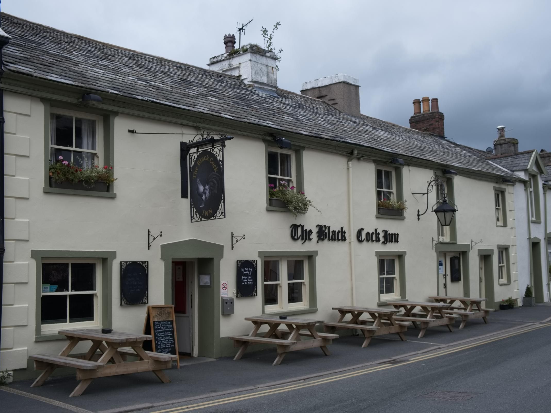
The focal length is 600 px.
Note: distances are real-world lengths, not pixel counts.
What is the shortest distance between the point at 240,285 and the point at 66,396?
520cm

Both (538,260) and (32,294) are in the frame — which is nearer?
(32,294)

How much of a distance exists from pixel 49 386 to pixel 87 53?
7.82 metres

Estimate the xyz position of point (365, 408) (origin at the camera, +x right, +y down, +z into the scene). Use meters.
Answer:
(1.24, 2.76, 8.23)

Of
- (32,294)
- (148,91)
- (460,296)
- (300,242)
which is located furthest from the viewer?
(460,296)

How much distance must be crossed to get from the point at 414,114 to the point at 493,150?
17.4ft

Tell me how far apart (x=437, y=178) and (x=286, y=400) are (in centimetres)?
1368

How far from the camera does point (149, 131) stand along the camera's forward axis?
12.2 m

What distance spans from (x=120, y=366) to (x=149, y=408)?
119 cm

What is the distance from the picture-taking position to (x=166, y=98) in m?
12.9

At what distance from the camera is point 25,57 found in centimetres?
1121

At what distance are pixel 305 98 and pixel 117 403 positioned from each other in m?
14.8

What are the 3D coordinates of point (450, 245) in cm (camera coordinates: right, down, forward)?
(607, 136, 2088)

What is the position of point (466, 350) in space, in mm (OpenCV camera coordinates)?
(4425, 3323, 13900)

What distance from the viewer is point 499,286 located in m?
23.9

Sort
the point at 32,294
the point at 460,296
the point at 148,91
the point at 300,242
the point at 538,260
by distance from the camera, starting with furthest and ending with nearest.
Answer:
the point at 538,260, the point at 460,296, the point at 300,242, the point at 148,91, the point at 32,294

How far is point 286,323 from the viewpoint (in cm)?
1255

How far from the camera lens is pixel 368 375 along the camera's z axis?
11.1m

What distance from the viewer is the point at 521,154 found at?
26671mm

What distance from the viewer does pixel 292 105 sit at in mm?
18999

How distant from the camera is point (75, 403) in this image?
8637 mm

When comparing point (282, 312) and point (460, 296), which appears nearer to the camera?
point (282, 312)
